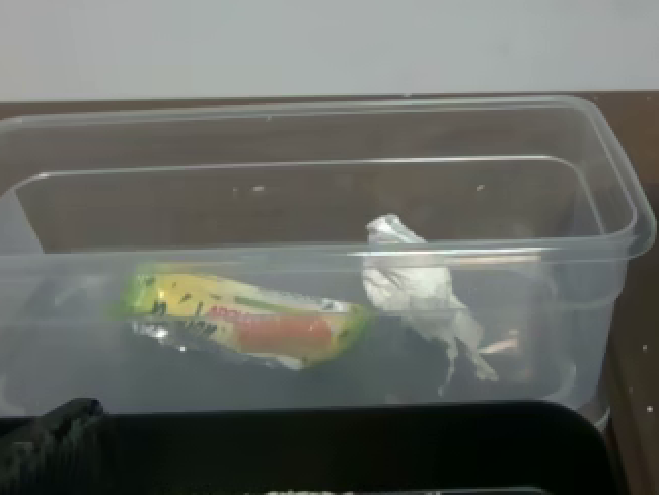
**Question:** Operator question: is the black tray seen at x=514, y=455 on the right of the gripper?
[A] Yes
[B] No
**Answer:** [A]

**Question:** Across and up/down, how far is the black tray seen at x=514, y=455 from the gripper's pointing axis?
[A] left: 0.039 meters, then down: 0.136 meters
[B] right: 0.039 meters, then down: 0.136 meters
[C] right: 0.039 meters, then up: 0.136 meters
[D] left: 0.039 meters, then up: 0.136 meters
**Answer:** [B]

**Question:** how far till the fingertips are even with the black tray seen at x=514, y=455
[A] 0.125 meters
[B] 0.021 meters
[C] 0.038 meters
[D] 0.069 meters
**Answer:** [A]

